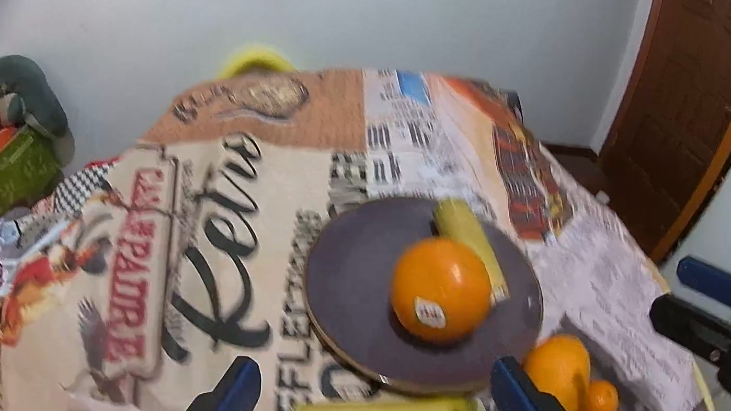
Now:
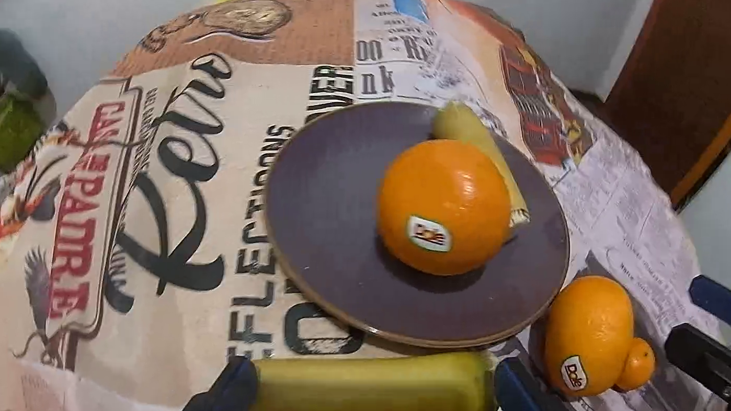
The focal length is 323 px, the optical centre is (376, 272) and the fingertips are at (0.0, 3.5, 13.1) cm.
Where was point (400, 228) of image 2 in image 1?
[408, 306]
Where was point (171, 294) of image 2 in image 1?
[225, 351]
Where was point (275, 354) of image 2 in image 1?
[314, 401]
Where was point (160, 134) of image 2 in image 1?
[205, 211]
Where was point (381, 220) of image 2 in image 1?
[394, 301]
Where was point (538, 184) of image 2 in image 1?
[518, 262]
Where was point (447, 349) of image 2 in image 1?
[444, 394]
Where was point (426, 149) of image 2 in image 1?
[428, 251]
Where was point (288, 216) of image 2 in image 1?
[321, 294]
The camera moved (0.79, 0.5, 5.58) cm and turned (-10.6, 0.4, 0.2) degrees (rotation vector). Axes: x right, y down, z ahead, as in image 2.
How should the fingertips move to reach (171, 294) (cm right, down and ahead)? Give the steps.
Same point in image 1: (225, 351)
Lens distortion: too large to triangulate
Depth by eye ≈ 15.6 cm
Right of the camera ≈ -11.7 cm
Down from the camera ≈ 1.3 cm
From the fingertips = (right, down, depth) - fingertips = (-11.7, 1.3, 15.6) - (0.0, 3.5, 13.1) = (-11.7, -2.2, 2.5) cm
Would the fingertips close on that exact spot? no
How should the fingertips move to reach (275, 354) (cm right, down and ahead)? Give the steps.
Same point in image 1: (314, 401)
Lens distortion: small
Corrected for the turn = (314, 401) rotated by (10.6, -0.4, -0.2) degrees = (315, 336)
Disparity in x = 315 - 275 = 40 px
Pixels from centre = 315 - 376 = -61 px
Depth = (focal length · move right - pixels from centre · move ahead) / disparity = (323 · 0.79 - (-61) · 5.58) / 40 = (255.17 - (-340.38)) / 40 = 595.55 / 40 = 14.9 cm
Right of the camera ≈ -5.0 cm
Down from the camera ≈ 4.0 cm
From the fingertips = (right, down, depth) - fingertips = (-5.0, 4.0, 14.9) - (0.0, 3.5, 13.1) = (-5.0, 0.5, 1.8) cm
Would the fingertips close on that exact spot? no
